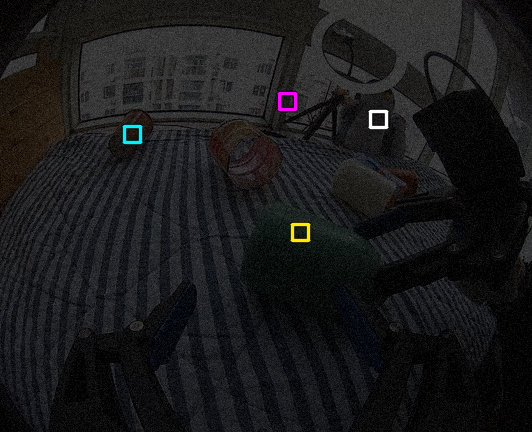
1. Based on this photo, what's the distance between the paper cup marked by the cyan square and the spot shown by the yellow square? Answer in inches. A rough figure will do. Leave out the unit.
13
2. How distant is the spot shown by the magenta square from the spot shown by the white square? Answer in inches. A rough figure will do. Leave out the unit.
12
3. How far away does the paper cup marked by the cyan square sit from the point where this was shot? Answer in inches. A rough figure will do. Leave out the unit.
10
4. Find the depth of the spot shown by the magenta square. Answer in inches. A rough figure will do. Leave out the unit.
21
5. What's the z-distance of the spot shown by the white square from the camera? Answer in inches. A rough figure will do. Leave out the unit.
21
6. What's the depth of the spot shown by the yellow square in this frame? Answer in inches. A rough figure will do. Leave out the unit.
6
